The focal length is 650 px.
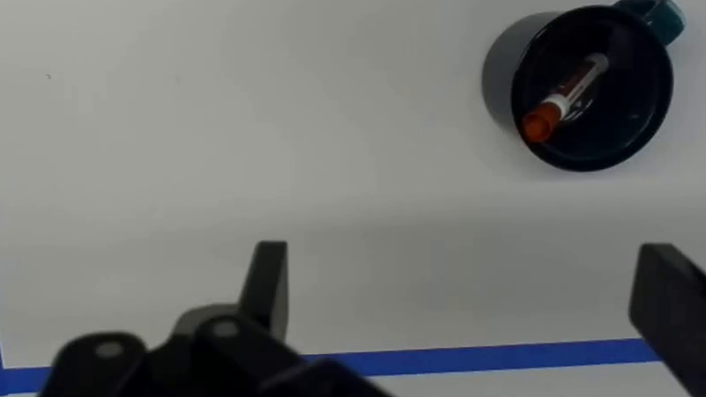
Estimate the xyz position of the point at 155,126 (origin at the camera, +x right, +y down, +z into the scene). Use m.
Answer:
(-0.147, -0.054, 0.478)

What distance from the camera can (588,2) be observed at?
47.8 centimetres

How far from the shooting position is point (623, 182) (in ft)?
1.715

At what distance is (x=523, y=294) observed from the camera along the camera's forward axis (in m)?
0.546

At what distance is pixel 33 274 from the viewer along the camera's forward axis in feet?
1.663

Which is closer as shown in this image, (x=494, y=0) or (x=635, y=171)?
(x=494, y=0)

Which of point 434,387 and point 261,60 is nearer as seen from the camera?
point 261,60

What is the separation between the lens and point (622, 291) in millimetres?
553

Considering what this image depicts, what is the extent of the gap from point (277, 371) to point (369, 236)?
0.422 metres

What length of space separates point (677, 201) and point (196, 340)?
1.674 ft

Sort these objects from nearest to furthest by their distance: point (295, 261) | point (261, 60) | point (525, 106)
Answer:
point (525, 106) → point (261, 60) → point (295, 261)

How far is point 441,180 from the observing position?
0.509 metres

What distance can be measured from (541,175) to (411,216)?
108 mm

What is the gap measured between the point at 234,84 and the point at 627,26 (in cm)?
26.6

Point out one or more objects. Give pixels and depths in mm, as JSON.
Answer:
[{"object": "marker", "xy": [566, 93], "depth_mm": 417}]

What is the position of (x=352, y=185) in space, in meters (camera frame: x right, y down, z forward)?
(-0.001, -0.010, 0.504)

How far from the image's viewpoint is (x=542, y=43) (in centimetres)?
39.2

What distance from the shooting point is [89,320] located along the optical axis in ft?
1.716
